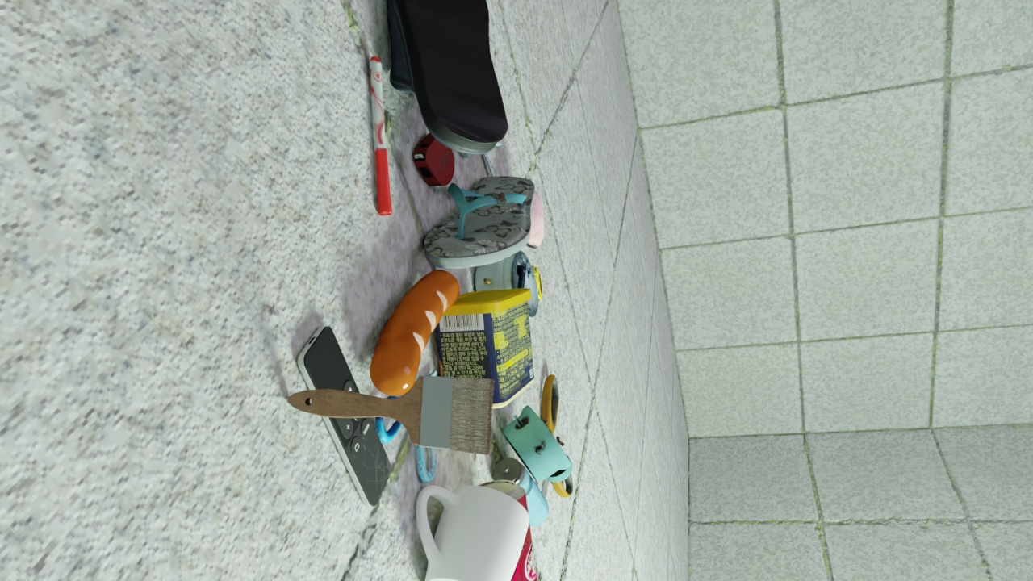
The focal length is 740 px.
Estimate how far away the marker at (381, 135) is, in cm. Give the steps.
Edges: (376, 56), (385, 216)
Actual size across the view ≈ 14.0 cm
Size in the image = √((385 - 376)² + (216 - 56)²) = 160 px
Depth = focal length × actual size / size in the image = 740 × 14.0 / 160 = 64.8 cm
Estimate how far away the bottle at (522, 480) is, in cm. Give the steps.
Edges: (499, 460), (546, 519)
Actual size across the view ≈ 9.1 cm
Size in the image = √((546 - 499)² + (519 - 460)²) = 75 px
Depth = focal length × actual size / size in the image = 740 × 9.1 / 75 = 89.8 cm
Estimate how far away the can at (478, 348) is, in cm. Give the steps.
Edges: (493, 290), (493, 408)
Actual size across the view ≈ 12.3 cm
Size in the image = 408 - 290 = 118 px
Depth = focal length × actual size / size in the image = 740 × 12.3 / 118 = 77.1 cm
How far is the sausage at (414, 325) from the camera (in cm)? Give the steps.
Edges: (442, 270), (381, 392)
Actual size across the view ≈ 11.9 cm
Size in the image = √((442 - 381)² + (392 - 270)²) = 136 px
Depth = focal length × actual size / size in the image = 740 × 11.9 / 136 = 64.8 cm
